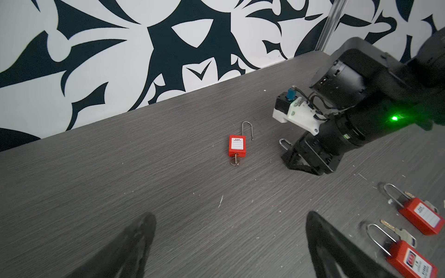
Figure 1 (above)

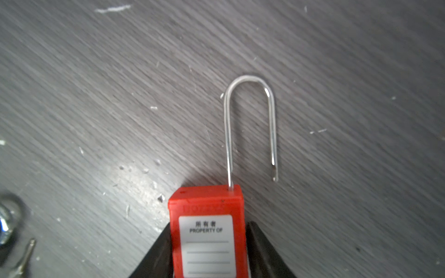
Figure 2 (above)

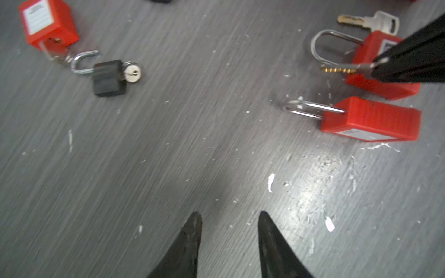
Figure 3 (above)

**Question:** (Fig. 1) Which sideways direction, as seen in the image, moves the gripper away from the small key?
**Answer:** left

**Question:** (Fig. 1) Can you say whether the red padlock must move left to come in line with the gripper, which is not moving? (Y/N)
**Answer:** Y

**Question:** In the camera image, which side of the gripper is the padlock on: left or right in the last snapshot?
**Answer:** right

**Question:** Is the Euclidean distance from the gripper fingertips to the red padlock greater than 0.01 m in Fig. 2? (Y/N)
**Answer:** Y

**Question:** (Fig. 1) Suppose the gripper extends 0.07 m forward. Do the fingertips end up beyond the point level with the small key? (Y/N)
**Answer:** N

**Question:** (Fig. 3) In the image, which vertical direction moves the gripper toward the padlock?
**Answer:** up

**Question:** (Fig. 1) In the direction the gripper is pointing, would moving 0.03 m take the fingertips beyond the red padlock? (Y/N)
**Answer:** N

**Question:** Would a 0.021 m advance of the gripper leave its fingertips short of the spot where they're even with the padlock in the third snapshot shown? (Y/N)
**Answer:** Y

